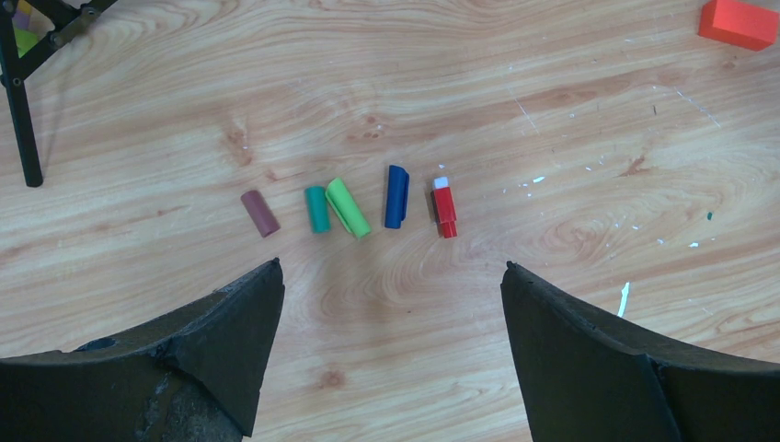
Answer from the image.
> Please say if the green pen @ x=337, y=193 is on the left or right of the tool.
left
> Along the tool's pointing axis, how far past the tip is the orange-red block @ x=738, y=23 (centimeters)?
21.6cm
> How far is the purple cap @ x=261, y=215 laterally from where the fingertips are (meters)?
left 0.087m
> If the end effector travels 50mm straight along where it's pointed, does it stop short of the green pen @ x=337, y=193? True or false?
true
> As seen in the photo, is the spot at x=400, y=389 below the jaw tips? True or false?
true
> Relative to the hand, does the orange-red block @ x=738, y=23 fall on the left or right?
right
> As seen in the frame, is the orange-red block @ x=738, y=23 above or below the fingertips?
above
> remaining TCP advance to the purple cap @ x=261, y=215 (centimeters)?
8.7cm
